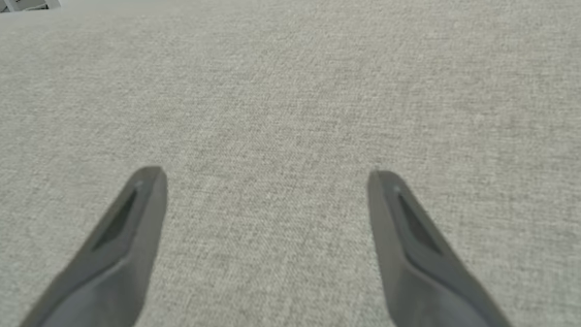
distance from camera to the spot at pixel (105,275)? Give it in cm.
Approx. 7.7 cm.

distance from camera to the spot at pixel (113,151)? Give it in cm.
Approx. 20.6 cm.

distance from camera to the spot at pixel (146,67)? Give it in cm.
Approx. 25.9 cm.

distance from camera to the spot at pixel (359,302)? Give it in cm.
Approx. 13.5 cm.

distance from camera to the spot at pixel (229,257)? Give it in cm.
Approx. 15.4 cm.

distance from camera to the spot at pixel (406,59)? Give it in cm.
Approx. 21.9 cm.

